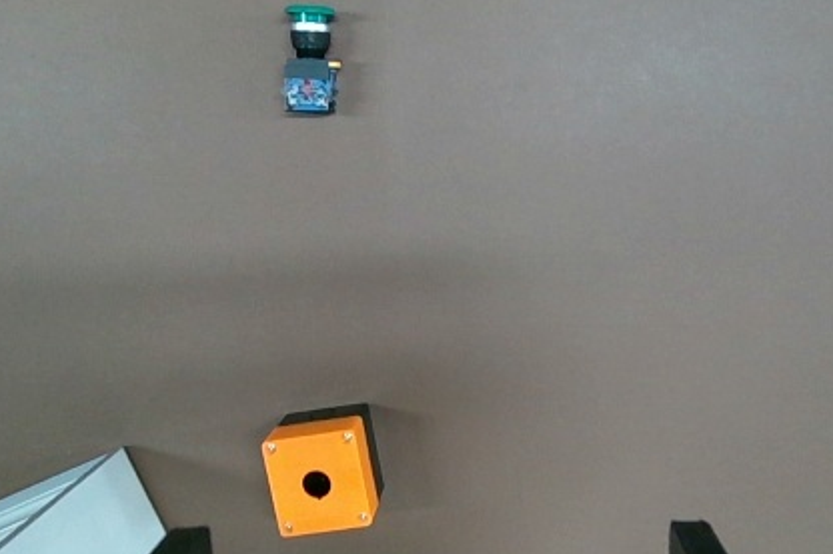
**Question:** Could you tell me whether the orange box would fit into a gap 12 cm wide?
**Answer:** yes

